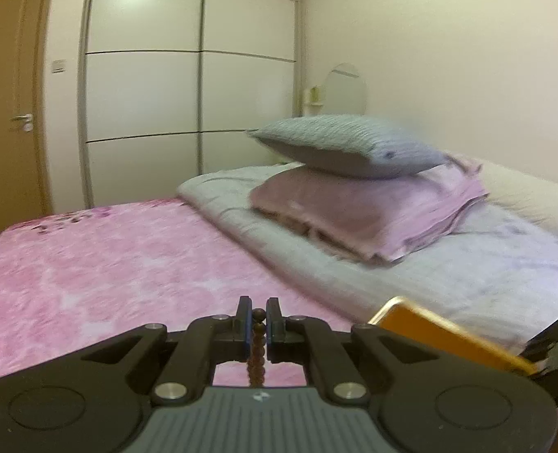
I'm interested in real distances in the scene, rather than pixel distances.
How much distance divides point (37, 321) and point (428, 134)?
202.2 centimetres

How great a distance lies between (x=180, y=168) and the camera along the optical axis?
220.9cm

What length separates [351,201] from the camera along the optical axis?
660 millimetres

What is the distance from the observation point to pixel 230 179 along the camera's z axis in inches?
47.66

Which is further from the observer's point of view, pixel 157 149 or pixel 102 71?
pixel 157 149

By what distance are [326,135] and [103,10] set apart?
6.688ft

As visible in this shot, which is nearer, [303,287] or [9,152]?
[303,287]

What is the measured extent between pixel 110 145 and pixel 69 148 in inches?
12.04

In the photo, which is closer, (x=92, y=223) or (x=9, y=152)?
(x=92, y=223)

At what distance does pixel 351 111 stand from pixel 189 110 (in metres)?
1.22

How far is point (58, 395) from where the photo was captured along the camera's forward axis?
1.82 inches

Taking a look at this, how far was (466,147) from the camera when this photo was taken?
4.845ft

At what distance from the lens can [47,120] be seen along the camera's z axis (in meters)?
1.50

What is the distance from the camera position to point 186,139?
7.081 ft

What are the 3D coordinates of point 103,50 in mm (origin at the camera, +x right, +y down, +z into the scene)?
(-1196, -1236, 1593)

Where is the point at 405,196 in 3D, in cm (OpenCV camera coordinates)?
(29.3, -6.9, 66.1)

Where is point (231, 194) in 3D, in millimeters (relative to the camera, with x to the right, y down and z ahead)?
(-165, -112, 1053)

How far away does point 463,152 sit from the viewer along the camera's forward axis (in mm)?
1503

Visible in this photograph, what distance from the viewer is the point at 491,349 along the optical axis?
30.1cm

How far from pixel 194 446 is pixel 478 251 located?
2.456 ft

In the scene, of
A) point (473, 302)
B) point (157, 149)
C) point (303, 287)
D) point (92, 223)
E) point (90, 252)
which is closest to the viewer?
point (473, 302)

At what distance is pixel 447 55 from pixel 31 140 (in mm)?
2702

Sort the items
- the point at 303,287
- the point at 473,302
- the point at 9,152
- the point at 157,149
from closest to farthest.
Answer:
the point at 473,302 → the point at 303,287 → the point at 9,152 → the point at 157,149
